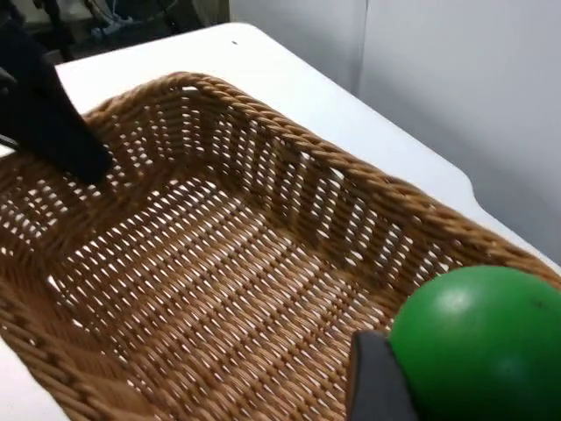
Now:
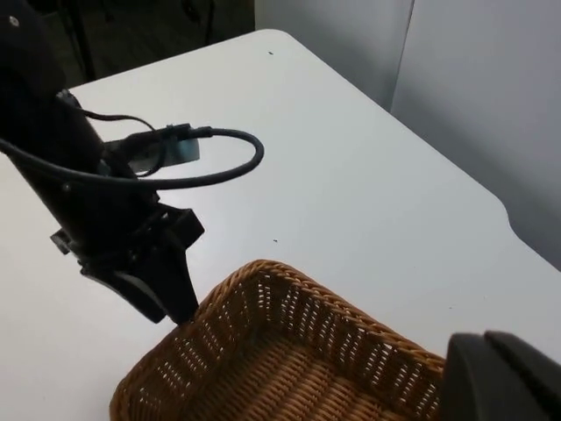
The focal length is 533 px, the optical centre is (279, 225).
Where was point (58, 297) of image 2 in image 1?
out of view
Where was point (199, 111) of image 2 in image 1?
hidden
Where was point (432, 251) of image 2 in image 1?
hidden
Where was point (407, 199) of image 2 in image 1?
hidden
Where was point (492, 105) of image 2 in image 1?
[452, 72]
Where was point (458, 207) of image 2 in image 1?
[416, 175]
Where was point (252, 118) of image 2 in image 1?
hidden
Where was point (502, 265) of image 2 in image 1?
hidden
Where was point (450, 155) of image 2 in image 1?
[418, 135]
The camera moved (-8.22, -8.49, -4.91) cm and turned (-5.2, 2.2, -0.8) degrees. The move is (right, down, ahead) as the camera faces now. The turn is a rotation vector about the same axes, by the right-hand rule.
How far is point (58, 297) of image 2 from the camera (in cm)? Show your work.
Same point in image 1: out of view, so can't triangulate
Depth ≈ 52.4 cm
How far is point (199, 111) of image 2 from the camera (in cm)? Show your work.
Same point in image 1: hidden, so can't triangulate
Depth ≈ 73.3 cm
